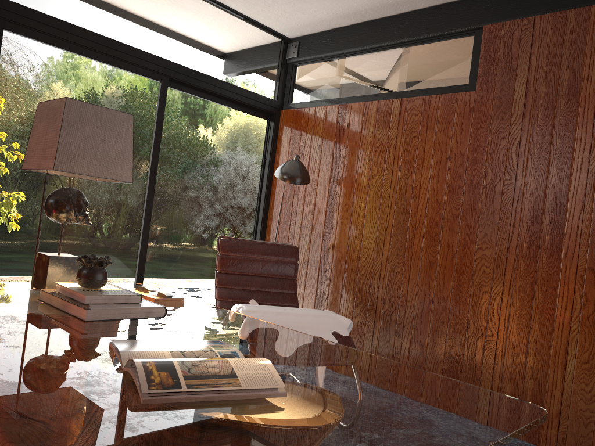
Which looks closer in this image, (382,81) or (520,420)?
(520,420)

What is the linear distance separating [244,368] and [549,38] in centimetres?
271

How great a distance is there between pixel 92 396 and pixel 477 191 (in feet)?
8.67

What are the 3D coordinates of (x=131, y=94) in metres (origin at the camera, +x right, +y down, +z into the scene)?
(-1.08, -0.83, 3.35)

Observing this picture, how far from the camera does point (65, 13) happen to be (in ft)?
9.89

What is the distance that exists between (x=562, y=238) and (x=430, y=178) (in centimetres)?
87

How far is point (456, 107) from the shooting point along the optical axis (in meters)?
3.24

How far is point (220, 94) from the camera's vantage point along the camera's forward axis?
12.7 feet

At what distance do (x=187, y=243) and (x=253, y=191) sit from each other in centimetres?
74

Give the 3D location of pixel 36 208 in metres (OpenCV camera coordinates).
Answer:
(-1.51, -0.09, 2.98)

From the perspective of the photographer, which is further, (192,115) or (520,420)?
(192,115)

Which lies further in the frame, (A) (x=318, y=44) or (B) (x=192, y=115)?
(A) (x=318, y=44)

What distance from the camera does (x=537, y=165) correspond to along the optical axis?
2.88 m

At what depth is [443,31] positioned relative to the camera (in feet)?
11.0

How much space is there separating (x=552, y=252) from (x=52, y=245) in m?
2.85

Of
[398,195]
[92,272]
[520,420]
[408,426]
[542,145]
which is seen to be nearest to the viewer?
[408,426]

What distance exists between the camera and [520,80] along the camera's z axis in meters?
2.98

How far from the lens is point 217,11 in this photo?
3789 millimetres

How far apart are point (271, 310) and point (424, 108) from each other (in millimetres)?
1693

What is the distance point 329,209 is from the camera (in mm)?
3862

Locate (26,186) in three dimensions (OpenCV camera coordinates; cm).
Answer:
(-154, -21, 293)

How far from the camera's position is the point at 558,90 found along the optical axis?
2.84 metres

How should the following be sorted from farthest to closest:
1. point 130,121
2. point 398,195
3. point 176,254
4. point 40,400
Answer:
1. point 176,254
2. point 398,195
3. point 130,121
4. point 40,400
